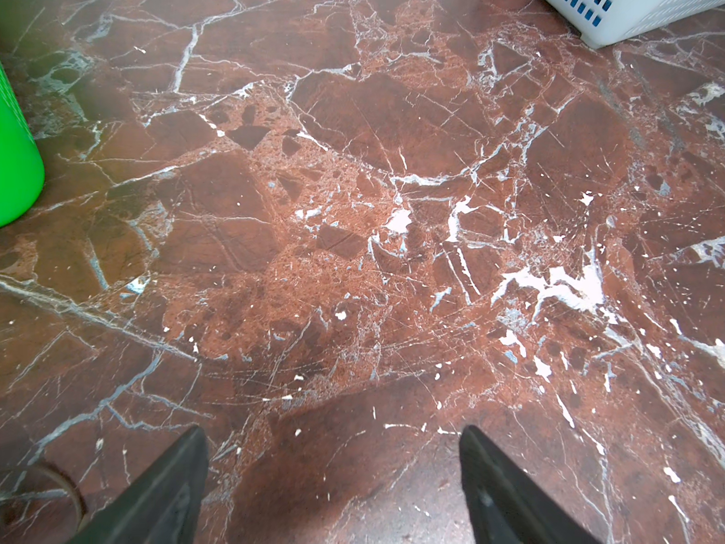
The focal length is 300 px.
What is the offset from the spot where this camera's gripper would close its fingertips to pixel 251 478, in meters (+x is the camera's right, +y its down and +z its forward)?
(-0.046, 0.046, 0.055)

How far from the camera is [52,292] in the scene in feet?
0.528

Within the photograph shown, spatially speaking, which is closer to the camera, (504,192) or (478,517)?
(478,517)

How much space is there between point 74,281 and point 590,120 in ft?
1.387

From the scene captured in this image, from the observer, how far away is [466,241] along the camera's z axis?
22.5 centimetres

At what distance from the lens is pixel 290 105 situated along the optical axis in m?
0.245

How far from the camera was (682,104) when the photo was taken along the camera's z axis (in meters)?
0.332

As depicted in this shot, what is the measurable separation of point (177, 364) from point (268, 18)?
299mm

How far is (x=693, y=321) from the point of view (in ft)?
0.766

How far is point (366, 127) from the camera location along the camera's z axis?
0.251 meters

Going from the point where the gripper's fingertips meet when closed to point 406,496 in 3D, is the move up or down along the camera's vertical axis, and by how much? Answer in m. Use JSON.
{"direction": "down", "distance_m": 0.057}

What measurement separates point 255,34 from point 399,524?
0.361m

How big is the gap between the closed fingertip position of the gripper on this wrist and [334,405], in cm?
7.7

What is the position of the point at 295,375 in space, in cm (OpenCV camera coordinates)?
(-3.8, 5.5, 17.0)

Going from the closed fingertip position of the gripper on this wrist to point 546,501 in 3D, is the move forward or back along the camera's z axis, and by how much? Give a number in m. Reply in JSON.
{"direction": "back", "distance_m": 0.025}

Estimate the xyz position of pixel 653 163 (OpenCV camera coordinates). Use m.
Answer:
(0.251, -0.089, 0.291)

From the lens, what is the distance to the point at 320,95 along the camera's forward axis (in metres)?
0.255

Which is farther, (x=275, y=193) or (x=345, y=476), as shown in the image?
(x=275, y=193)

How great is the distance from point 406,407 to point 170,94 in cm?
27.5

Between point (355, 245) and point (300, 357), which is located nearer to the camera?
point (300, 357)

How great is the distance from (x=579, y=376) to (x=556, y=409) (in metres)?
0.027

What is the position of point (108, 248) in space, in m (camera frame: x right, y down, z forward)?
(-0.159, -0.014, 0.176)

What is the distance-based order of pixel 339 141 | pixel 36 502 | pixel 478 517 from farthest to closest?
pixel 339 141 > pixel 36 502 > pixel 478 517

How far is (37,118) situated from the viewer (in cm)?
20.0

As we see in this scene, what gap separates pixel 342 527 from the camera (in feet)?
0.489

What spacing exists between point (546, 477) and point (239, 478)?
163 mm

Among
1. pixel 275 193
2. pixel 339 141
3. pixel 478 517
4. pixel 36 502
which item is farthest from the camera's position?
pixel 339 141
